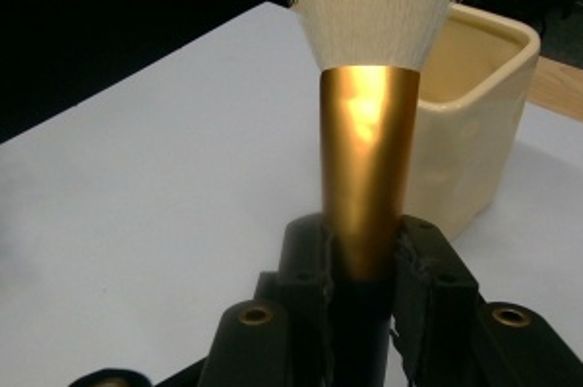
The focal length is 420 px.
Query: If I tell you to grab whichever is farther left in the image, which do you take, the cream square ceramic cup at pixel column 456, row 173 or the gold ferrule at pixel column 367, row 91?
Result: The gold ferrule.
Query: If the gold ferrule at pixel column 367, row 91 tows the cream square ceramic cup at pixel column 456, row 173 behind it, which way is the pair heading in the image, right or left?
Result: Left.
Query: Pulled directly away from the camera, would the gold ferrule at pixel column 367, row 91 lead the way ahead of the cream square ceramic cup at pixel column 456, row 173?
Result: No.
